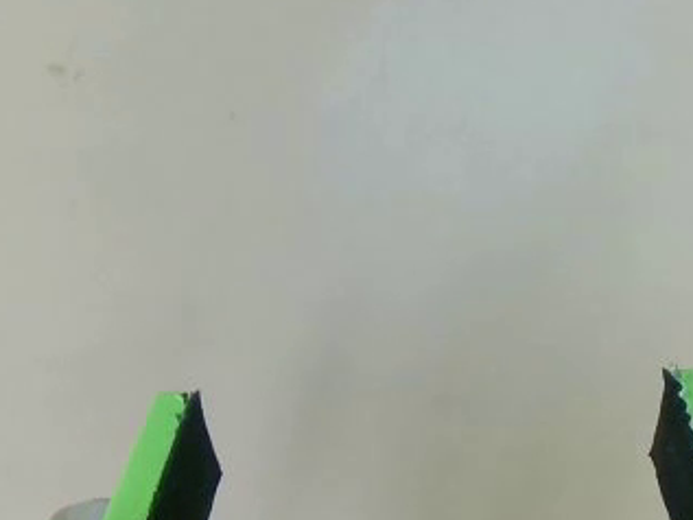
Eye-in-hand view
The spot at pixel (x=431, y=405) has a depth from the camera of 33.4 centimeters.
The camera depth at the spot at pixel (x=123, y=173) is 35.0 centimeters.
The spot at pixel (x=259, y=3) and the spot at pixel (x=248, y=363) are 15.8 centimeters apart.
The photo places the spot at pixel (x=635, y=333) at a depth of 31.6 centimeters.
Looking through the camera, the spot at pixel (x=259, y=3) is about 33.2 centimeters away.
